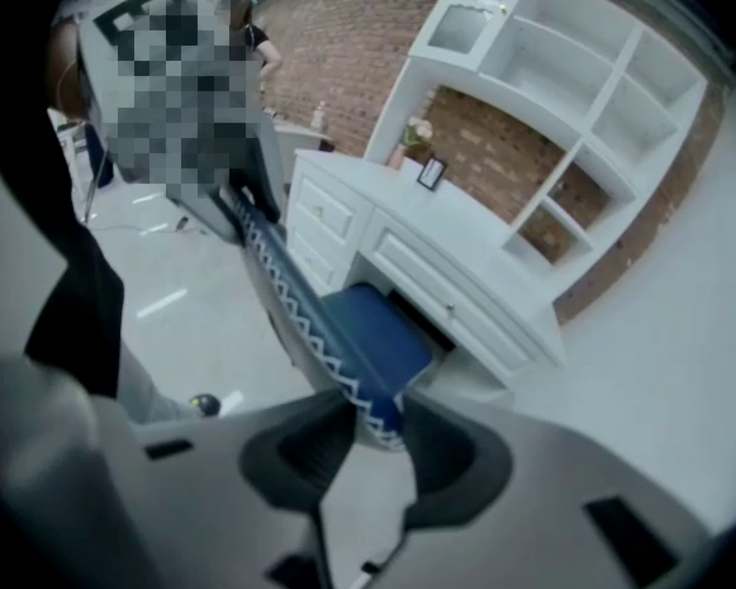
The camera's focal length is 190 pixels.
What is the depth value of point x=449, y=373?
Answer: Approximately 0.888 m
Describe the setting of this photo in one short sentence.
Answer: It is an indoor room with brick walls, a pale shiny floor and white furniture.
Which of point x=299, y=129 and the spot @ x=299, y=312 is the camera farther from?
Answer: Point x=299, y=129
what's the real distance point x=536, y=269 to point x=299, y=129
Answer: Approximately 1.647 m
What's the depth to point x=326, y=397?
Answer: Approximately 0.085 m
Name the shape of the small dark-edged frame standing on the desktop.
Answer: Rectangular
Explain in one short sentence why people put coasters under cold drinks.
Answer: Coasters keep moisture from the glass from marking the table.
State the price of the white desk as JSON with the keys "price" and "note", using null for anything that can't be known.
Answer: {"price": null, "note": "The price of the desk can't be told from the photo."}
